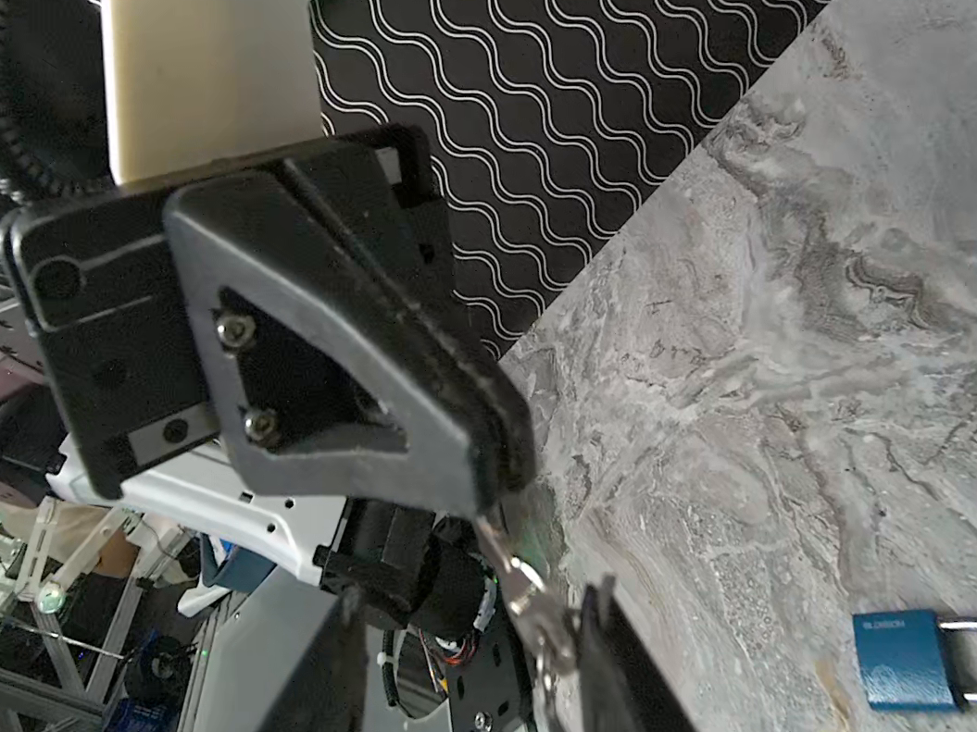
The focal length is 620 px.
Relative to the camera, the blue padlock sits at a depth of 0.27 m.
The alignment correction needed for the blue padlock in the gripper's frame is 0.19 m to the right and 0.18 m down.
